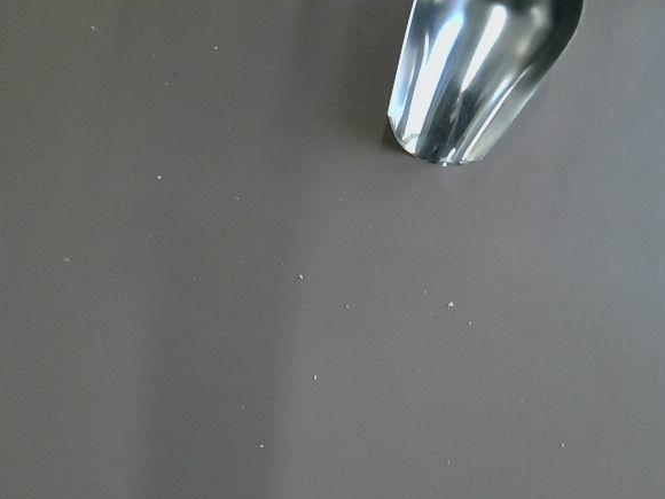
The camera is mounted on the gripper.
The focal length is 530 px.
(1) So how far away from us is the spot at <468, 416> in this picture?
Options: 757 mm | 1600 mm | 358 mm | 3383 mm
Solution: 358 mm
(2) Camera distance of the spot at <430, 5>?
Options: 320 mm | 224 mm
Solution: 320 mm
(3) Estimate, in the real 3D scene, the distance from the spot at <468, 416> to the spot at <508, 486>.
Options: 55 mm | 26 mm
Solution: 55 mm
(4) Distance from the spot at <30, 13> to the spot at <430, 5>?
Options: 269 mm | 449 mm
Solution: 269 mm
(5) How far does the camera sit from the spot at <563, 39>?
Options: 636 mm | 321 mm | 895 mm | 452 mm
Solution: 321 mm
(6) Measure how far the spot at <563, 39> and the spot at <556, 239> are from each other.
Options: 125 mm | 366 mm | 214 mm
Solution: 125 mm
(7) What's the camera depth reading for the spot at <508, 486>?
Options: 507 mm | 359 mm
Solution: 359 mm
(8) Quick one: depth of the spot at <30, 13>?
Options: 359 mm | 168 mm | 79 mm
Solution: 359 mm
